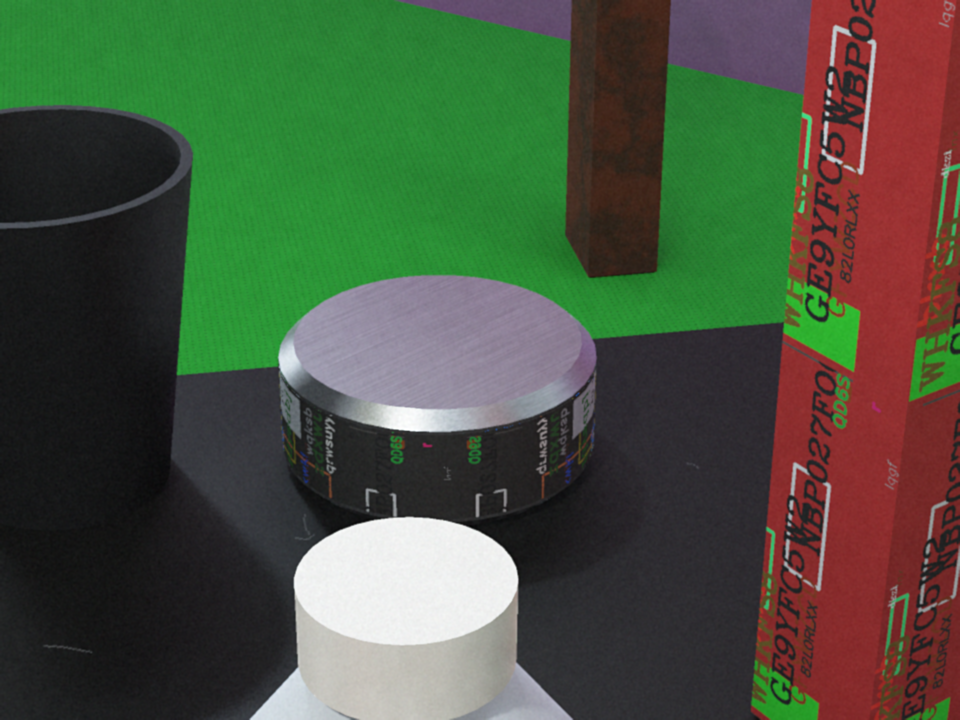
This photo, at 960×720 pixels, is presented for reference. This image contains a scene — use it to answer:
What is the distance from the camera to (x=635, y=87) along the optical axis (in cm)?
269.3

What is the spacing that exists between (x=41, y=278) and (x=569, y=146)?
2406mm

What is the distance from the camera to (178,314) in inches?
20.47

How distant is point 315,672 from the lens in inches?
10.60

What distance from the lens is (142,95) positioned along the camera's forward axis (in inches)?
135.00

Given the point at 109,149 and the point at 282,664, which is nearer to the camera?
the point at 282,664

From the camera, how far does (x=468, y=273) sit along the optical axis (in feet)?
9.287

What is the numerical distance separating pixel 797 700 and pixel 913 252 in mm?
116

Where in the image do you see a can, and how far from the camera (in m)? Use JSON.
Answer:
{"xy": [437, 399], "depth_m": 0.513}

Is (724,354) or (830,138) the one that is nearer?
(830,138)

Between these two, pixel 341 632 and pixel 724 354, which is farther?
pixel 724 354

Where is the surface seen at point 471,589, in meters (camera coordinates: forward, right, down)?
(0.271, -0.001, 0.031)

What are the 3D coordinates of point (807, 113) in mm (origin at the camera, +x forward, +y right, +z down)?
(388, 63, -47)

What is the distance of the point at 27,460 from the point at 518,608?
12.9 cm

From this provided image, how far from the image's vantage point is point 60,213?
1.791 ft

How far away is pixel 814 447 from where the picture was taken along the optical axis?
414 millimetres

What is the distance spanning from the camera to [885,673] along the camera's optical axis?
1.377 feet

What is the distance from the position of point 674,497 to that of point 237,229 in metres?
2.461
